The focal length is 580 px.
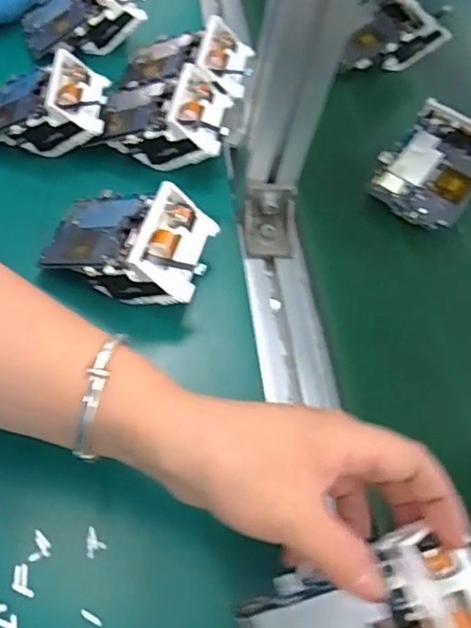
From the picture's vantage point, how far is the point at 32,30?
0.533m

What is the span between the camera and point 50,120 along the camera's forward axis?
0.436 meters

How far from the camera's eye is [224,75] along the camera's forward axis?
492 mm

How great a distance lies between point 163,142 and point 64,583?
1.021ft

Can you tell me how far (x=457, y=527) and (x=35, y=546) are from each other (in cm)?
21.5

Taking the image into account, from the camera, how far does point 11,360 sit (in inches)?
10.94

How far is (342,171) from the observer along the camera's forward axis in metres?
0.492

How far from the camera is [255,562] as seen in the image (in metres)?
0.338

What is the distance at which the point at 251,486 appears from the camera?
0.261 metres

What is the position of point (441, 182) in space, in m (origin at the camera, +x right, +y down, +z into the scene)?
(0.153, -0.107, 0.476)

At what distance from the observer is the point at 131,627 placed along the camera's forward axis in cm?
32.3

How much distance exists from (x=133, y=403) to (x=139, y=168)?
0.267 meters

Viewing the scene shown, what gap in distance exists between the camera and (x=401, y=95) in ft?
1.914

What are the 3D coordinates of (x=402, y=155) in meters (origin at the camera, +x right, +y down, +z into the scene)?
(0.129, -0.132, 0.488)

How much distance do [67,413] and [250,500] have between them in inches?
3.82

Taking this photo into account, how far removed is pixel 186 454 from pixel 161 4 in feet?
2.056

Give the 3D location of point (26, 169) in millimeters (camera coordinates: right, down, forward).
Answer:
(-183, -128, 470)
